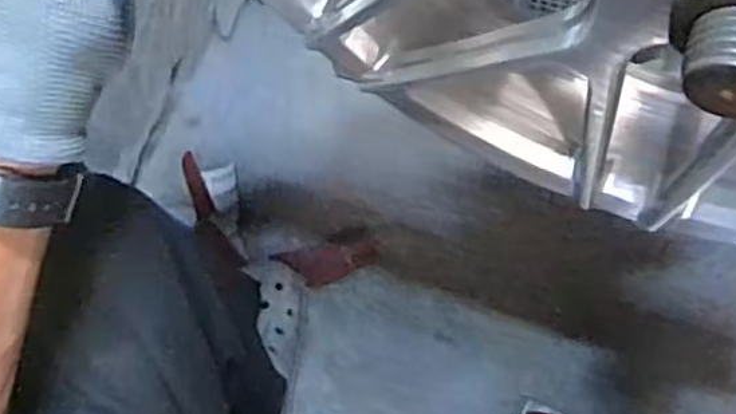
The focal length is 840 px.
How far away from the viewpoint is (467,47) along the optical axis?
0.48m

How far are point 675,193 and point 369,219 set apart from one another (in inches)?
20.01

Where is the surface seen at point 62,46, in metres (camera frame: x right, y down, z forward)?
(-0.110, -0.058, 0.311)

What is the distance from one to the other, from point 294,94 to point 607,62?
63.2cm

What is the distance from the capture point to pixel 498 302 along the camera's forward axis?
1.00 m

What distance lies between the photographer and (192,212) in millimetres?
970

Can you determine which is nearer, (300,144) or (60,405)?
(60,405)

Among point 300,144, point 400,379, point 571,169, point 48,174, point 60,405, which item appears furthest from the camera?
point 300,144

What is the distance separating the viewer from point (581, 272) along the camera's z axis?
3.242 feet

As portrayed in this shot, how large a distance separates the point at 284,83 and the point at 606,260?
0.44m

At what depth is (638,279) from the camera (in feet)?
3.16

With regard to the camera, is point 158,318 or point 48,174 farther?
point 158,318

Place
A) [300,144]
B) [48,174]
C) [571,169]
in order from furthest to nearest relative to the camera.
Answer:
[300,144], [571,169], [48,174]

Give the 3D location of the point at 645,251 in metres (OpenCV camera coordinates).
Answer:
(0.325, 0.052, 0.960)

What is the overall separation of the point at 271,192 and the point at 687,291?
493mm

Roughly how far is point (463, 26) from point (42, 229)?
11.21 inches

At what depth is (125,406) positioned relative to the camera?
47.4 cm

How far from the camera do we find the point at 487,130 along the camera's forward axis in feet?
1.77

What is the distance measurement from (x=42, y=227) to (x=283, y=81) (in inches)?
26.78

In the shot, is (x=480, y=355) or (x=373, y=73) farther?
(x=480, y=355)

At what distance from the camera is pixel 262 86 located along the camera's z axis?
1027mm

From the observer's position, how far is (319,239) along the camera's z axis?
96.0 cm

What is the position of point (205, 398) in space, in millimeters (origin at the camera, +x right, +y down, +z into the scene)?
(-100, 119, 524)
